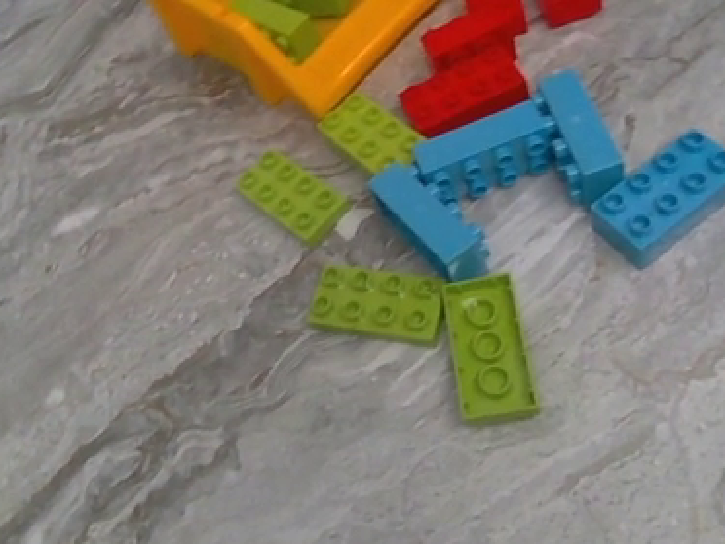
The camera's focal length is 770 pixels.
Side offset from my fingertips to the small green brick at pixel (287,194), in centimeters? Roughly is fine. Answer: 4 centimeters to the left
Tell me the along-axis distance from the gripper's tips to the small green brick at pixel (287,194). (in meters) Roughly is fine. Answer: approximately 0.30 meters
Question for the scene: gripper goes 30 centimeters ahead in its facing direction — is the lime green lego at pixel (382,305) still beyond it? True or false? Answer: false
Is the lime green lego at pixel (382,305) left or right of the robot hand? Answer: right
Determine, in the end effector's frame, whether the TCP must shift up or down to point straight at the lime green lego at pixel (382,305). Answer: down
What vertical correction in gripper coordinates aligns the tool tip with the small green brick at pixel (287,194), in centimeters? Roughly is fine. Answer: 11 centimeters down
